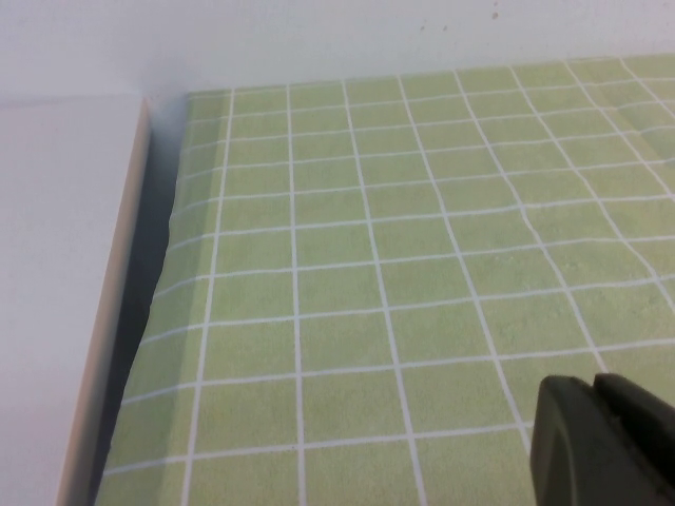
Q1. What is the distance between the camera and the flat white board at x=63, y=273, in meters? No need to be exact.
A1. 0.40 meters

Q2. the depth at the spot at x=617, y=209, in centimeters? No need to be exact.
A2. 43 centimeters

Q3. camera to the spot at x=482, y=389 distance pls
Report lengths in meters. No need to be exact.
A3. 0.32 meters

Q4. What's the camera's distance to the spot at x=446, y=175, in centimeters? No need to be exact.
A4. 47 centimeters

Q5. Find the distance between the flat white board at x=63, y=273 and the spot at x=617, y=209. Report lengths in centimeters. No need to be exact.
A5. 36 centimeters

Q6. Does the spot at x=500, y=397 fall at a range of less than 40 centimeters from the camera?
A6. yes

